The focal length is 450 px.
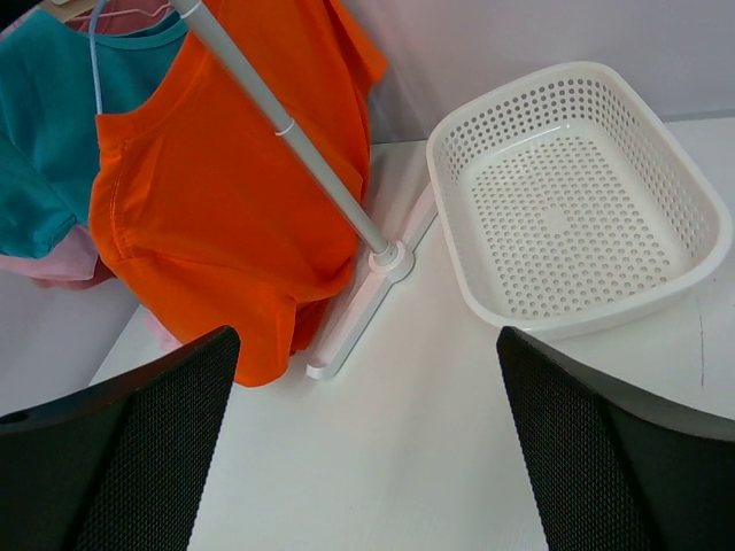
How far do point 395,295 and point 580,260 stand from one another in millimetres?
228

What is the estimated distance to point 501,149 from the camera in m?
0.638

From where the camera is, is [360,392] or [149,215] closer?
[149,215]

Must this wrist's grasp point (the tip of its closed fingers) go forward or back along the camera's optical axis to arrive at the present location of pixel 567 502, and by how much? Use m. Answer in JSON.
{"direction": "back", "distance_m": 0.052}

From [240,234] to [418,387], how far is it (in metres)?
0.258

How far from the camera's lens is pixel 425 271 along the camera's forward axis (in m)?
0.595

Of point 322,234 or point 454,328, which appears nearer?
point 454,328

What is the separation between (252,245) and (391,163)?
1.136 feet

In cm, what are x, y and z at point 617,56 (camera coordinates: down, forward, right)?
(-26.6, 53.2, 29.3)

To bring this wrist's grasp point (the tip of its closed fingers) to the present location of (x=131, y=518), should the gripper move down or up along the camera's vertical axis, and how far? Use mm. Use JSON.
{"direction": "down", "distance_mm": 30}

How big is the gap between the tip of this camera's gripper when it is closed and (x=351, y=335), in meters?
0.430

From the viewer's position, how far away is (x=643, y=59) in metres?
0.523

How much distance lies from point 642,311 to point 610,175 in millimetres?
205

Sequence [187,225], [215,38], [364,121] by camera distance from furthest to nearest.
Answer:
1. [364,121]
2. [187,225]
3. [215,38]

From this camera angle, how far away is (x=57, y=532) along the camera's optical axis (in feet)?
0.227

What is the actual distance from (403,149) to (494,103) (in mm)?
191

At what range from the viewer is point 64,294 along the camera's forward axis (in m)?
0.782

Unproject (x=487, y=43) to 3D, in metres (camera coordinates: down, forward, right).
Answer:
(-0.304, 0.575, 0.148)

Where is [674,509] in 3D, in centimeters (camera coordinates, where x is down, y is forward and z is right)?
(3.3, 6.4, 4.4)

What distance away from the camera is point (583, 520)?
3.57 inches

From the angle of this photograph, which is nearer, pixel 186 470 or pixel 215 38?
pixel 186 470

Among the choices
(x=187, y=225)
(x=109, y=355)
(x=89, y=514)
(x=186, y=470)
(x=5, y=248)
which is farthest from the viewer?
(x=109, y=355)

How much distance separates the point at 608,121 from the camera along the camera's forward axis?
55.3 cm

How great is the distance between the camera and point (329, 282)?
595 mm

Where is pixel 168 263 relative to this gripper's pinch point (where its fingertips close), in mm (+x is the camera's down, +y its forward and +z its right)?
(-31, 258, -185)

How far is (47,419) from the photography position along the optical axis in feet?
0.238

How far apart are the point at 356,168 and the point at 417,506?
439 mm
